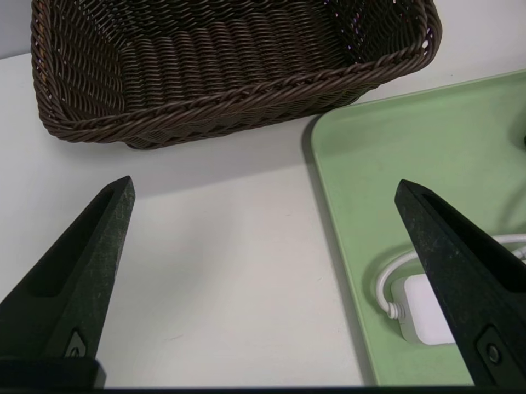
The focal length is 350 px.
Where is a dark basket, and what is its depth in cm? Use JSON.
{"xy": [163, 73], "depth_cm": 36.8}
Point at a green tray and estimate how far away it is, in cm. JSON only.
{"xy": [436, 137], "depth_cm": 32.1}
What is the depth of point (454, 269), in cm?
9.0
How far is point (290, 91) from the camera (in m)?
0.24
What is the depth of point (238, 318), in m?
0.29
